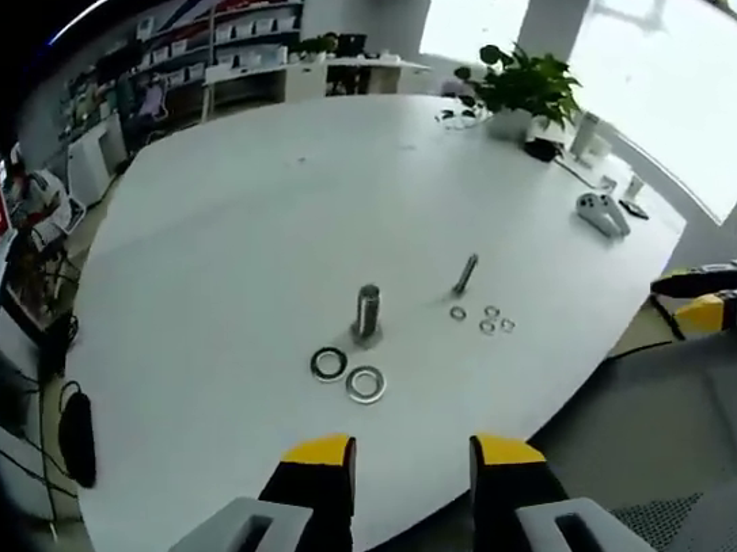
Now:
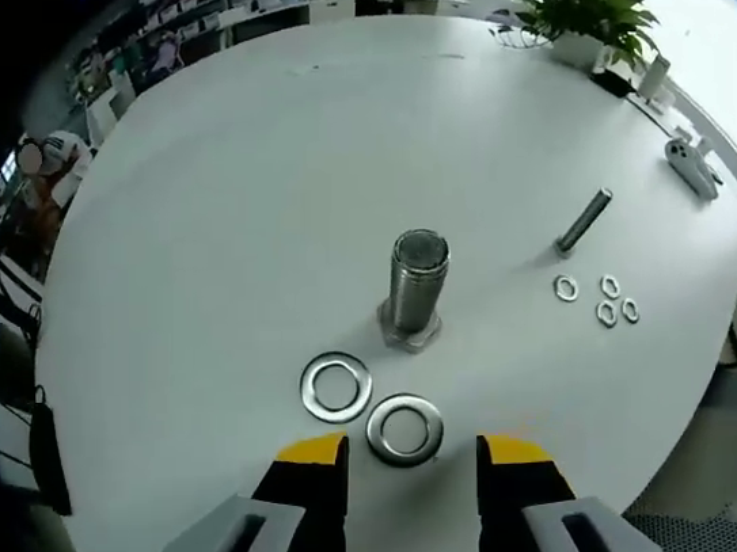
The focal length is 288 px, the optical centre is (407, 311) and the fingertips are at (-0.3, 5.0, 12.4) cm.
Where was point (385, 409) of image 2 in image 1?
[355, 375]
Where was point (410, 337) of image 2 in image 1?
[366, 338]
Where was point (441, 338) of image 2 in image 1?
[384, 340]
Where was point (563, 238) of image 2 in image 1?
[457, 283]
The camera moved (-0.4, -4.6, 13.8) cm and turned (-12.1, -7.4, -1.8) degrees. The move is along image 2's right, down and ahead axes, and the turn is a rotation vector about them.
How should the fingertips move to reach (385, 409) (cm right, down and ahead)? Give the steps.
Match in image 1: (355, 375)
Lens distortion: small
Without the rotation = (355, 375) rotated by (12.1, 7.4, 1.8) degrees = (393, 312)
Disparity in y = 312 - 409 = -97 px
Pixels from centre = 312 - 311 = 1 px
Depth = (focal length * move down - pixels from centre * move ahead) / disparity = (288 * (-4.6) - 1 * 13.8) / (-97) = (-1324.8 - 13.8) / (-97) = -1338.6 / (-97) = 13.8 cm
Right of the camera ~ -1.1 cm
Down from the camera ~ 4.9 cm
Offset = (right, down, depth) - fingertips = (-1.1, 4.9, 13.8) - (-0.3, 5.0, 12.4) = (-0.8, -0.1, 1.4) cm
Between the fingers? maybe
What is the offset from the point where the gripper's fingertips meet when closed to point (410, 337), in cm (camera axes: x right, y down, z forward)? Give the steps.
Match in image 1: (366, 338)
Lens distortion: small
Without the rotation = (366, 338) rotated by (12.1, 7.4, 1.8) degrees = (404, 276)
Disparity in y = 276 - 337 = -61 px
Pixels from centre = 276 - 311 = -35 px
Depth = (focal length * move down - pixels from centre * move ahead) / disparity = (288 * (-4.6) - (-35) * 13.8) / (-61) = (-1324.8 - (-483)) / (-61) = -841.8 / (-61) = 13.8 cm
Right of the camera = (x - centre x) * depth / focal length = (410 - 407) * 13.8 / 288 = 0.1 cm
Down from the camera = (y - centre y) * depth / focal length = (337 - 311) * 13.8 / 288 = 1.2 cm
Offset = (right, down, depth) - fingertips = (0.1, 1.2, 13.8) - (-0.3, 5.0, 12.4) = (0.4, -3.8, 1.4) cm
Between the fingers? no
